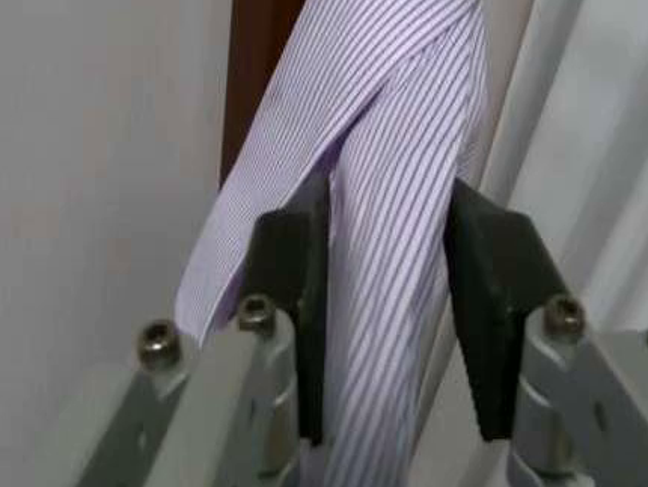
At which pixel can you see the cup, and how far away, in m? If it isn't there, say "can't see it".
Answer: can't see it
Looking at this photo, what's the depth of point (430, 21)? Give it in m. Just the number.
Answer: 0.13
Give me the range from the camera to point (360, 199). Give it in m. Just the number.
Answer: 0.13
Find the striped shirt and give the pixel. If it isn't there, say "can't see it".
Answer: (394, 35)
